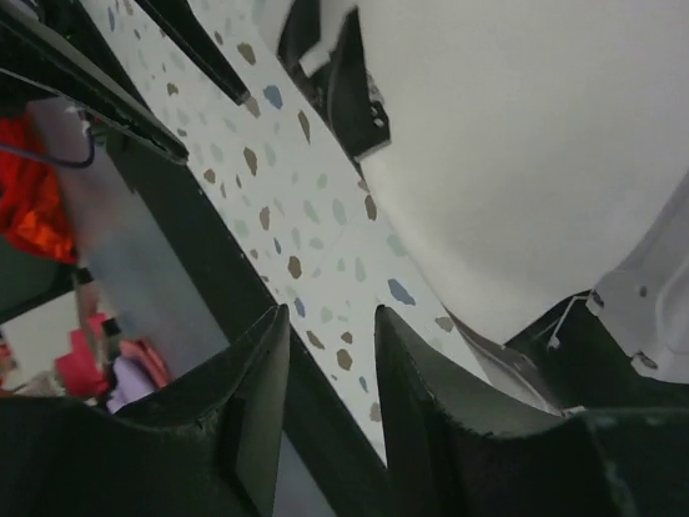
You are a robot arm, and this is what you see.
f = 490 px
Prompt: Okay, the spot at [629, 50] versus the spot at [21, 322]: which one's closer to the camera?
Response: The spot at [629, 50].

Prompt: Which one is closer to the lens, the spot at [607, 55] or the spot at [5, 261], in this image?
Response: The spot at [607, 55].

Prompt: Which is at less depth: the spot at [192, 452] or the spot at [386, 254]?
Response: The spot at [192, 452].

Prompt: i need the depth for the spot at [484, 312]
Response: 0.19 m.

